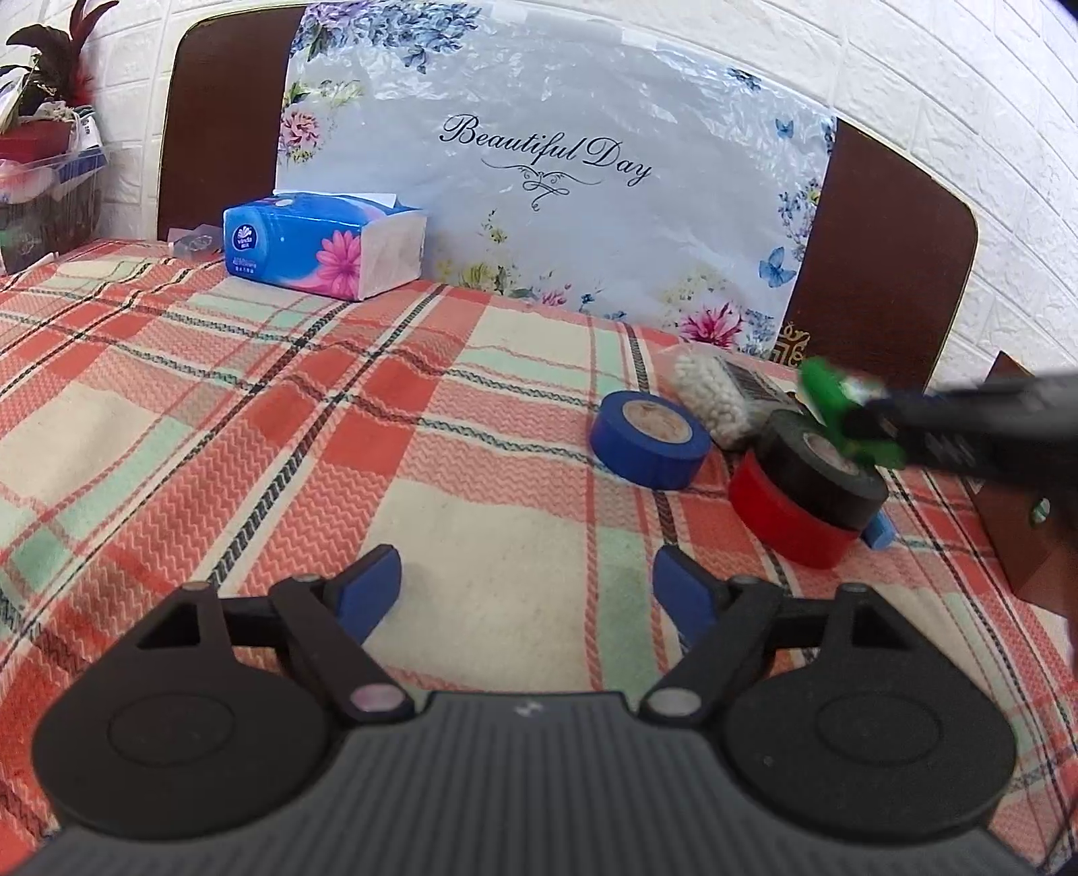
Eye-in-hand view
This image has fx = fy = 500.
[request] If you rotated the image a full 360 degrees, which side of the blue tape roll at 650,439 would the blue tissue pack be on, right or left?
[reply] Left
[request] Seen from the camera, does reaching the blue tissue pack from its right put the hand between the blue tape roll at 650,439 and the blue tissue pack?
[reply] Yes
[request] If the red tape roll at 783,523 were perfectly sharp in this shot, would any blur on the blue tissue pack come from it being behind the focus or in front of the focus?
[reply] Behind the focus
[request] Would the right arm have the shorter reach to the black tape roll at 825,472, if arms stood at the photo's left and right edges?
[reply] Yes
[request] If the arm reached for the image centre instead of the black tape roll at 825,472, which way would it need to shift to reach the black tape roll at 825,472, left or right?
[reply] Right
